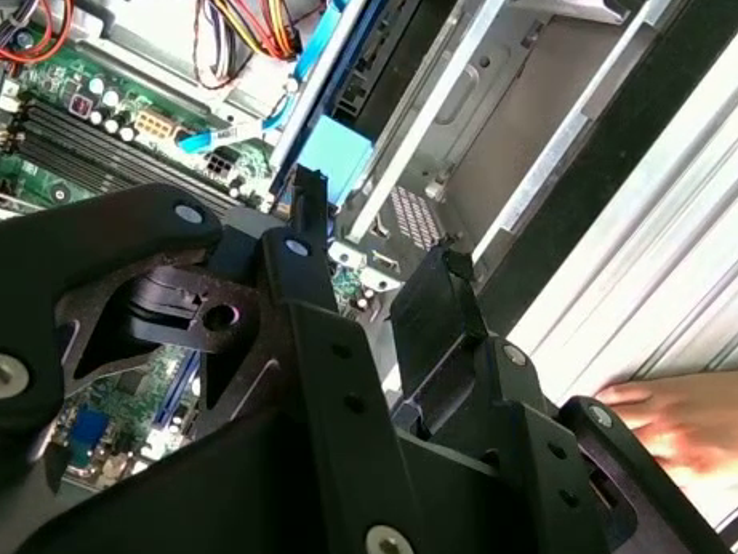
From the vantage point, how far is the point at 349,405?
8.3 cm

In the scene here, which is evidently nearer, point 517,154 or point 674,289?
point 517,154

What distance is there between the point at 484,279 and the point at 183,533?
182 mm

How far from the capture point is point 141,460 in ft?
1.49

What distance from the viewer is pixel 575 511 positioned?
0.08m

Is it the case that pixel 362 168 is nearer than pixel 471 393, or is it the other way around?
pixel 471 393

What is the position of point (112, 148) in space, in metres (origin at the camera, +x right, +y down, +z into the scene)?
(-0.146, -0.073, 0.353)

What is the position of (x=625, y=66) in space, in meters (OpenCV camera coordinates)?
(0.081, -0.067, 0.207)

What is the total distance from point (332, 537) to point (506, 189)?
0.25m

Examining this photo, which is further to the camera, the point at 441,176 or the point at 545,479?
the point at 441,176

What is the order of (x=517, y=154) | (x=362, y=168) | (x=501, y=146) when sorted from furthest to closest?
(x=501, y=146), (x=517, y=154), (x=362, y=168)

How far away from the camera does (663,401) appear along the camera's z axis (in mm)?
437

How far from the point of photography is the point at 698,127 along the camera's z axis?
390 mm

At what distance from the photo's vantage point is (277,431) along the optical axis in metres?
0.08

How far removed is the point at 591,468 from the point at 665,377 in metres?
0.39

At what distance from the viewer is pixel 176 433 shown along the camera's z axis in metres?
0.45

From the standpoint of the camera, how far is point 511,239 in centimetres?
22.7

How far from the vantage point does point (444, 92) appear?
0.22m

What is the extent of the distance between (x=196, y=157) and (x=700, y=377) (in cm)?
36.5

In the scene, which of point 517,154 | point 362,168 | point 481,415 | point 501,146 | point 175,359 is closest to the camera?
point 481,415

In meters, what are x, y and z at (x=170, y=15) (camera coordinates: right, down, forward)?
(-0.108, -0.143, 0.341)

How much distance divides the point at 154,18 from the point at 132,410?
0.854ft

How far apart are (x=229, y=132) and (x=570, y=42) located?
16.6 cm
